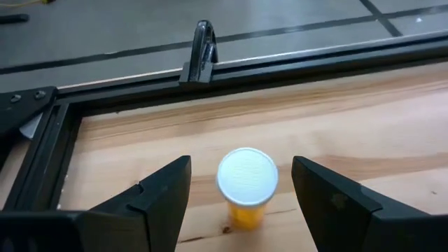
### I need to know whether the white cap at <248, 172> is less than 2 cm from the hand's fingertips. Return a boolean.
True

